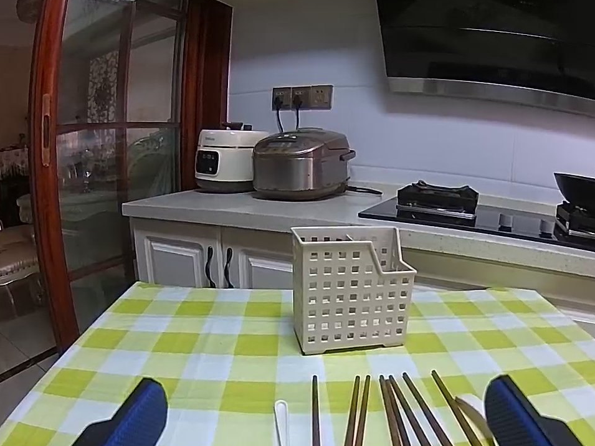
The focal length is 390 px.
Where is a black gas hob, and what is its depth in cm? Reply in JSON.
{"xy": [502, 222], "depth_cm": 80.2}
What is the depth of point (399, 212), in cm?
96.0
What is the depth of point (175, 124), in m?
1.458
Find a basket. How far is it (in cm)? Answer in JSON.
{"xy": [353, 283], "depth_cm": 46.4}
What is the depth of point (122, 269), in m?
1.347
